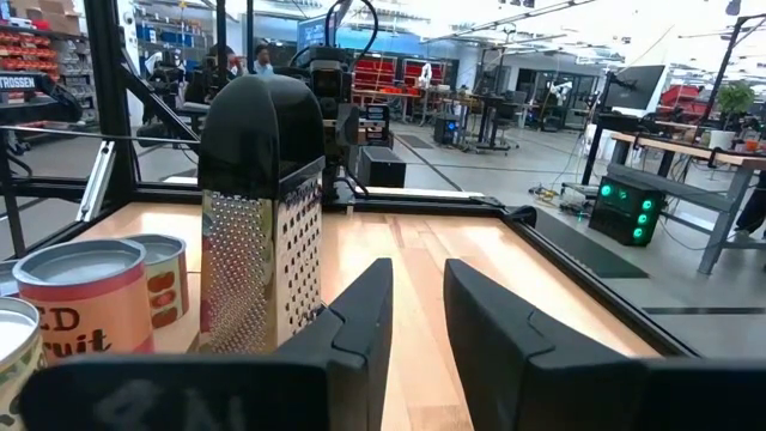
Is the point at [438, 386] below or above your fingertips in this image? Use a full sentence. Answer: In the image, the point at [438, 386] is below the fingertips.
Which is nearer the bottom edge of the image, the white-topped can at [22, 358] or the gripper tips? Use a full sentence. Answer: The white-topped can at [22, 358] is closer to the bottom edge than the gripper tips.
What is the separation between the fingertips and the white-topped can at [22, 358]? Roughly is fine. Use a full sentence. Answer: The white-topped can at [22, 358] is located 6 inches from the end effector's fingertips.
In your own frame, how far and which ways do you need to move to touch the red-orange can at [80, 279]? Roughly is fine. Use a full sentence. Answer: To touch the red-orange can at [80, 279], the robot must shift its gripper 7 inches to the left, 2 inches down and 4 inches forward.
